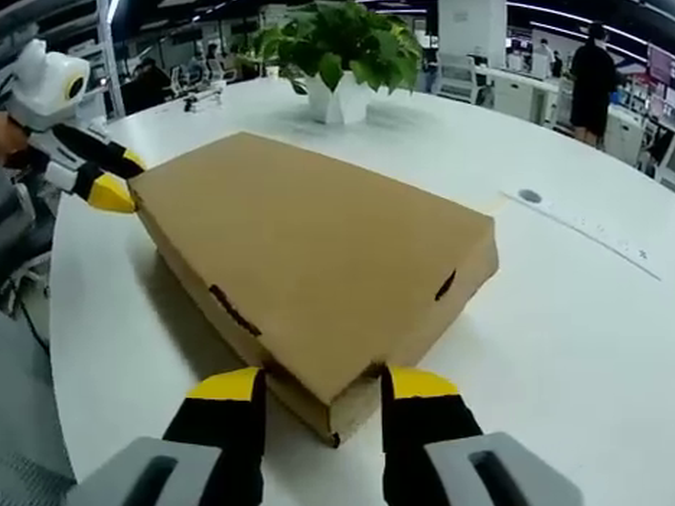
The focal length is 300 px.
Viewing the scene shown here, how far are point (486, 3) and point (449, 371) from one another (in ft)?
19.15

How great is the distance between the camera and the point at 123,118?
113.7 cm

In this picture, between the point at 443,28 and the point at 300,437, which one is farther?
the point at 443,28

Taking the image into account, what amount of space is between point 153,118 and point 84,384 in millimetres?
1156

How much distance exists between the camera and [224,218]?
18.5 centimetres

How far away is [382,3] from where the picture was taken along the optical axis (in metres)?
4.59

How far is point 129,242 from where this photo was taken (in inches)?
12.71

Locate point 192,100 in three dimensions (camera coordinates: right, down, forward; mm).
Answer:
(-608, -644, 1062)

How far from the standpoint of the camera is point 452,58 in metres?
2.61

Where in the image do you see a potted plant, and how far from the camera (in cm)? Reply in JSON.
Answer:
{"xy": [341, 56], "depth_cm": 51.3}

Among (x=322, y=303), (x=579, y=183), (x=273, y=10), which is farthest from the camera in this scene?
(x=273, y=10)

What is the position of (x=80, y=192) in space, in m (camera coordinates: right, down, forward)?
(-0.225, -0.050, 0.192)

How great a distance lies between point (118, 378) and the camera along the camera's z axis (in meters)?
0.18

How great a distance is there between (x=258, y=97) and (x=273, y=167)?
1.00 m

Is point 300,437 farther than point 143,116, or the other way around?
point 143,116

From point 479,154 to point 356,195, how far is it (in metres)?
0.43

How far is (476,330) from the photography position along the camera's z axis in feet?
0.73

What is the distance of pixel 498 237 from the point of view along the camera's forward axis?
31.5 cm
